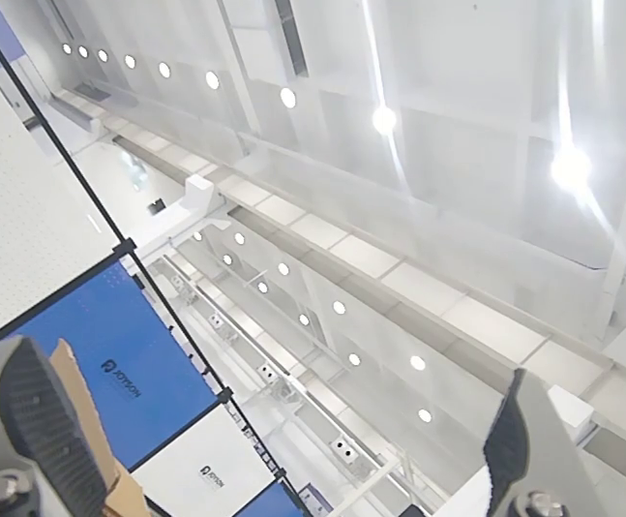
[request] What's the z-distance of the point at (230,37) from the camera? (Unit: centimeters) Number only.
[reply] 831.8
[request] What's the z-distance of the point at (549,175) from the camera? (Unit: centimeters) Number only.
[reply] 607.2
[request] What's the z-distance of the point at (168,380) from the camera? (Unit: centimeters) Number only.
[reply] 313.7
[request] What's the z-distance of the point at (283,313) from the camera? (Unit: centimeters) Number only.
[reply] 945.9
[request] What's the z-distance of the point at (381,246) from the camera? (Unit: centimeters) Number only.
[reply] 855.0
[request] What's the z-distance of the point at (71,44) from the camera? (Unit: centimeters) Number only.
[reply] 1124.7
